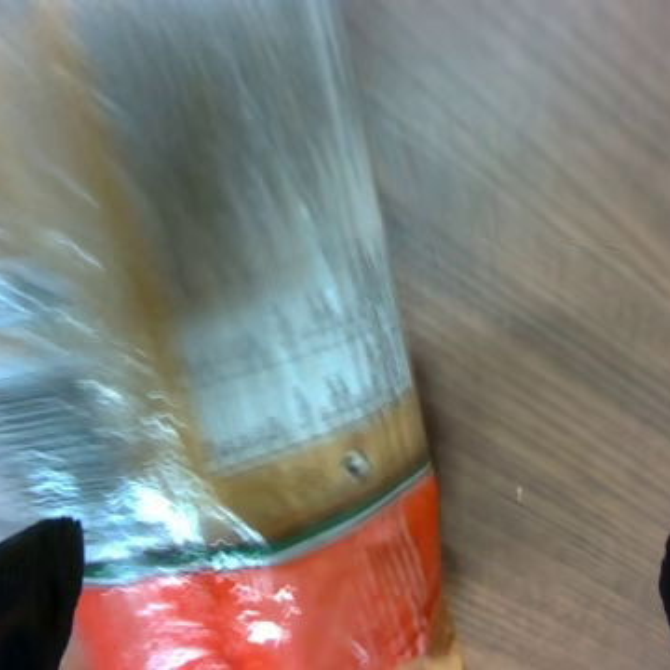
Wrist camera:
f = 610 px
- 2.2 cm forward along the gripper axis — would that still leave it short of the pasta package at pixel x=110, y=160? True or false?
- true
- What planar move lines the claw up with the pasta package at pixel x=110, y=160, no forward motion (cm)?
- 5 cm left; 5 cm up
